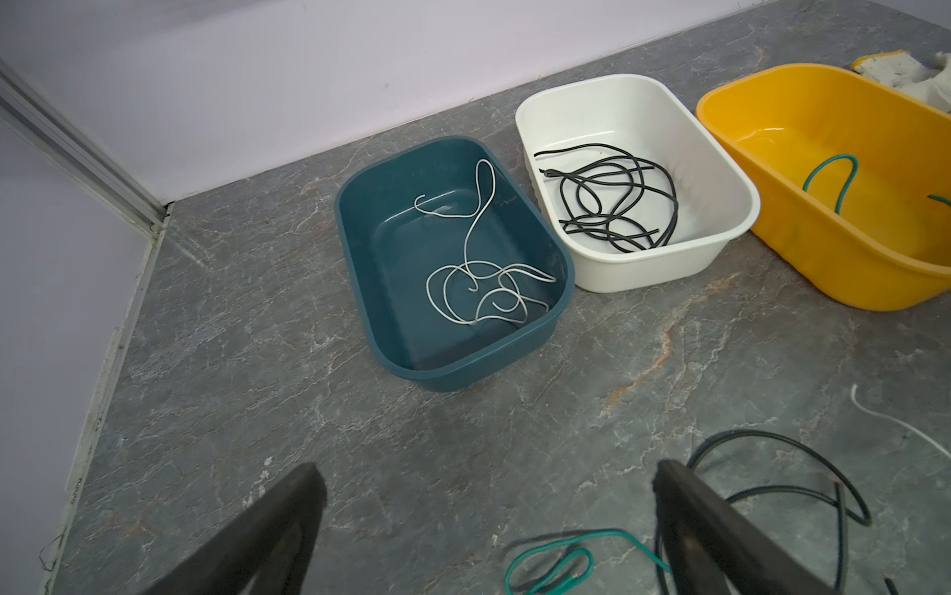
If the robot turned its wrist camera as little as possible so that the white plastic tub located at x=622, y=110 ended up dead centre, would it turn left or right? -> right
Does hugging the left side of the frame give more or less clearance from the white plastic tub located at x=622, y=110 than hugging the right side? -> more
